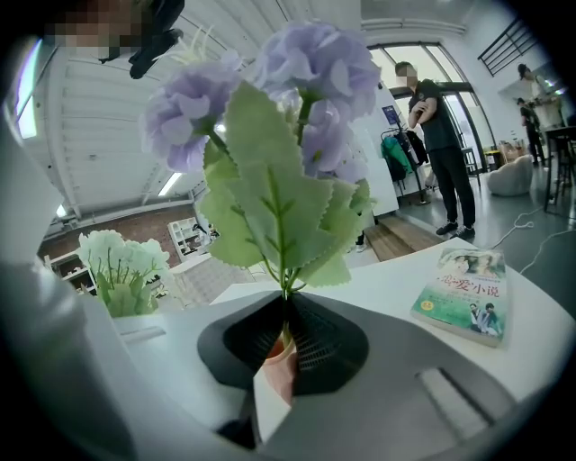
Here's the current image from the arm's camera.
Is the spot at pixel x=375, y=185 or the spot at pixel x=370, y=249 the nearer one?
the spot at pixel x=370, y=249
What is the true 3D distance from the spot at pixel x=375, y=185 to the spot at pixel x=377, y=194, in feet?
0.6 ft
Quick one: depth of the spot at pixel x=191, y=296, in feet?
3.6 ft
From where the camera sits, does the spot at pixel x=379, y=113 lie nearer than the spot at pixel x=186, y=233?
yes
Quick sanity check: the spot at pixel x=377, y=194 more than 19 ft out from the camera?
no
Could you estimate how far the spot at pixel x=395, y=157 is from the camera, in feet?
7.1 ft
